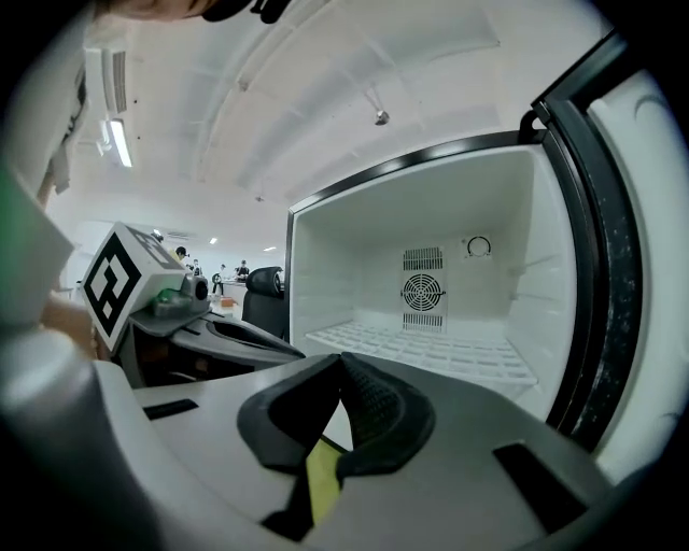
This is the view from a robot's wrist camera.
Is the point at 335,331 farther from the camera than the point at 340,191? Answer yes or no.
Yes.

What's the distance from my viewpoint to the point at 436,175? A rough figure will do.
158 mm.

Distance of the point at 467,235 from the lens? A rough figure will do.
278 mm.

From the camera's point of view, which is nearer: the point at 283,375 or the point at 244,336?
The point at 283,375.

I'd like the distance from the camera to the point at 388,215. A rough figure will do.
276 mm.

